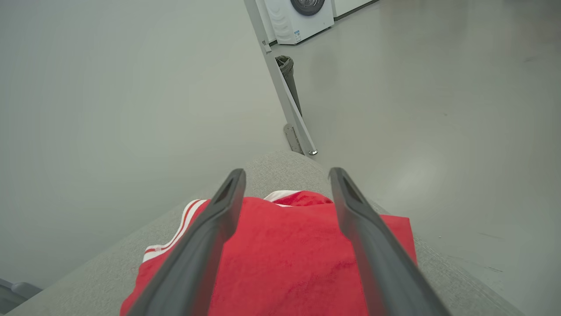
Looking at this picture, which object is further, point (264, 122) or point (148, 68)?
point (264, 122)

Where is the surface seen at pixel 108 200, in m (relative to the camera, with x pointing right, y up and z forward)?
(-0.476, -0.123, 0.582)

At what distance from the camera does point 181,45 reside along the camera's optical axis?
0.482 meters

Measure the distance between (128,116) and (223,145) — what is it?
10.04 inches

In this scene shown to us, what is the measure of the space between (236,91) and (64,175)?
0.473 metres

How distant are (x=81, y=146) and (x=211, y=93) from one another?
1.084ft

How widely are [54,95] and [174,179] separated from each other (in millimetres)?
330

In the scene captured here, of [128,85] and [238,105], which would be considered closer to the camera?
[128,85]

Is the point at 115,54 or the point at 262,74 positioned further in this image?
the point at 262,74

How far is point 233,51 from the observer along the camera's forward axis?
537 mm

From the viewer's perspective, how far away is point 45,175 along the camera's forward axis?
484mm

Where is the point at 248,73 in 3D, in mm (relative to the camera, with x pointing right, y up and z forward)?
(-89, 224, 588)

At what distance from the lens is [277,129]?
728 millimetres

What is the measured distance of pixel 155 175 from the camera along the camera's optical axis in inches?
24.15

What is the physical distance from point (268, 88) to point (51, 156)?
1.827 feet

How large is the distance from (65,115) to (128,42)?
0.211 meters

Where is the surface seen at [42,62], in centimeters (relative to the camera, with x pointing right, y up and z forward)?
(-46.1, 18.0, 38.9)

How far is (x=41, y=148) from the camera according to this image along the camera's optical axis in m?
0.457

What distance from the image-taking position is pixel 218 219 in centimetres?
8.1

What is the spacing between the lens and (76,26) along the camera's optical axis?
1.270 feet

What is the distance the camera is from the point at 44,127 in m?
0.440
